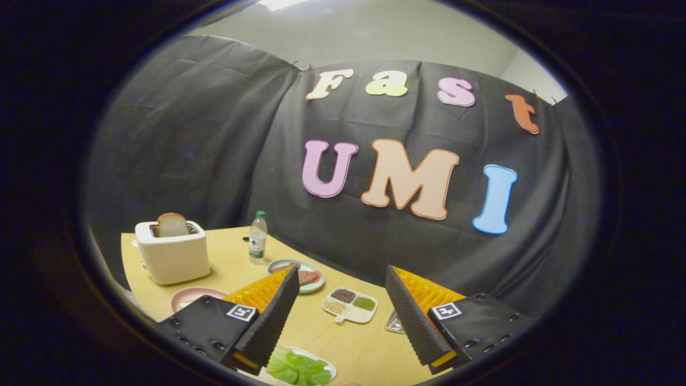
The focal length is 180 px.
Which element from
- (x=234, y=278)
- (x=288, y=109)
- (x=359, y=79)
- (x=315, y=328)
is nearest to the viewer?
(x=315, y=328)

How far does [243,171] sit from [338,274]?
814mm

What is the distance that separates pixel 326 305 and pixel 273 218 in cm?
62.3

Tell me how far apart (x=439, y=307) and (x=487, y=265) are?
0.632m

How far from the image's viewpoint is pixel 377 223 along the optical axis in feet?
2.106

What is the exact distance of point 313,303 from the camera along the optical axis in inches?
17.33

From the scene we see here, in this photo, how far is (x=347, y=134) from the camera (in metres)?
0.666

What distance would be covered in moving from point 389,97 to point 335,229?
26.08 inches

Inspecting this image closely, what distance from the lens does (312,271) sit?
60.1 centimetres

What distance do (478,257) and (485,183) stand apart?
0.296 meters

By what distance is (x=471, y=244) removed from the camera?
48.3 centimetres

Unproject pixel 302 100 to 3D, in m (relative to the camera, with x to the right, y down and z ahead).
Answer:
(-0.242, -0.613, 0.780)

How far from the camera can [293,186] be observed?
824mm

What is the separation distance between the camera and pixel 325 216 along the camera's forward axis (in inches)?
29.52

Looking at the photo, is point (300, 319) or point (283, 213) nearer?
point (300, 319)

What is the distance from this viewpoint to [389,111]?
22.53 inches

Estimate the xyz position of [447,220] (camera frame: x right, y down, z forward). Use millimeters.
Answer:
(338, 80, 522)

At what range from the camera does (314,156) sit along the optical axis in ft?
2.454

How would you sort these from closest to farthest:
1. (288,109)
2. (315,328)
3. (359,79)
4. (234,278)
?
(315,328)
(234,278)
(359,79)
(288,109)

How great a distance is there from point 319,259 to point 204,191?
739 millimetres

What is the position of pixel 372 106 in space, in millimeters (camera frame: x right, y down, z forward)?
(98, -424, 603)

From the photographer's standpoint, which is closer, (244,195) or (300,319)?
(300,319)

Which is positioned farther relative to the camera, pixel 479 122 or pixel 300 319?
pixel 479 122
